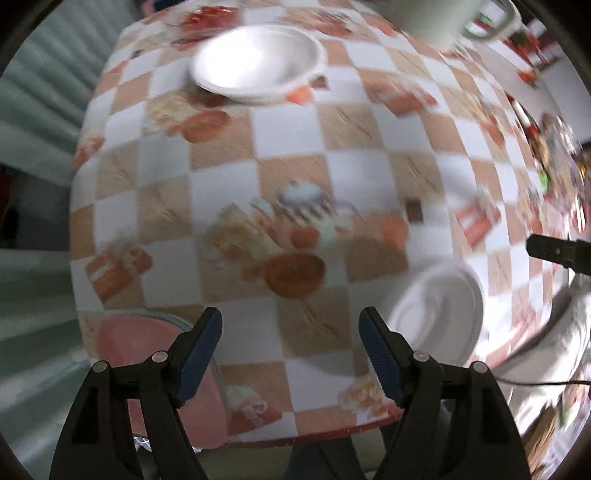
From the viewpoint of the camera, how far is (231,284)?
221mm

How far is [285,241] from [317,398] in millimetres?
178

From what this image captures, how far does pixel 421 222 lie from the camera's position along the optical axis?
230 millimetres

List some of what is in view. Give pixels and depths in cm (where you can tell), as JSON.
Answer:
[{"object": "round table", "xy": [303, 177], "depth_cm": 22.8}, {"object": "pink plate", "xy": [125, 343]}, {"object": "pale mug", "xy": [443, 18]}]

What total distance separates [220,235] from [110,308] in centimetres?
17.8

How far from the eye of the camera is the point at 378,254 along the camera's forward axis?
0.228 meters

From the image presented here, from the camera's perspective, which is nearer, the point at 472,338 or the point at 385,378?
the point at 385,378

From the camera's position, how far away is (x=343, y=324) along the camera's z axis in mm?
222

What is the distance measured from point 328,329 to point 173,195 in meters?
0.220

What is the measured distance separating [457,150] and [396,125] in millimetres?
105

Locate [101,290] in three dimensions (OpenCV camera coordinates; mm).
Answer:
(-242, 52, 211)

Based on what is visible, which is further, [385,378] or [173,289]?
[173,289]

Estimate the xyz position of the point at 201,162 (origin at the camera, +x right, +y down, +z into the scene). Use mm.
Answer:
(-99, -96, 224)

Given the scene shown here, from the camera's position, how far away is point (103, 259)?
0.698 feet

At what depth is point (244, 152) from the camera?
0.226 m

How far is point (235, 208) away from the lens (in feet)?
0.738

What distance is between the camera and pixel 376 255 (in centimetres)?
22.8
